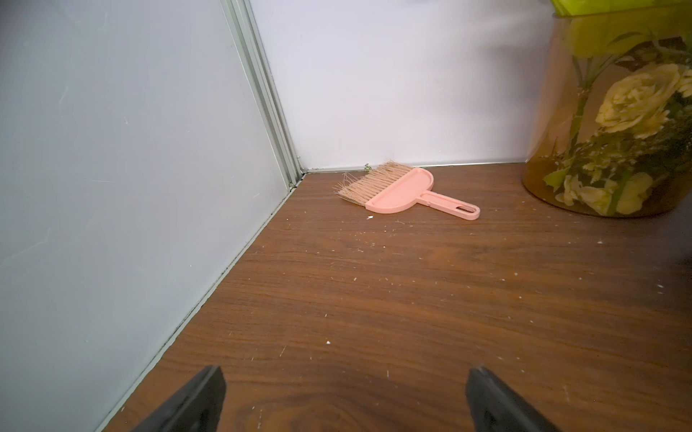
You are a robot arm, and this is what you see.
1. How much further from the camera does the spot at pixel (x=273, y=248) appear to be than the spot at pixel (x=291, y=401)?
15.1 cm.
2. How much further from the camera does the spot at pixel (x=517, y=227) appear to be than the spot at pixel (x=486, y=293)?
5.6 cm.
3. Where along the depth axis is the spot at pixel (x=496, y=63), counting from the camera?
34.5 cm.
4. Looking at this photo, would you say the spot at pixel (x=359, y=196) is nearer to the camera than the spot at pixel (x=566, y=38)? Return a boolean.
False
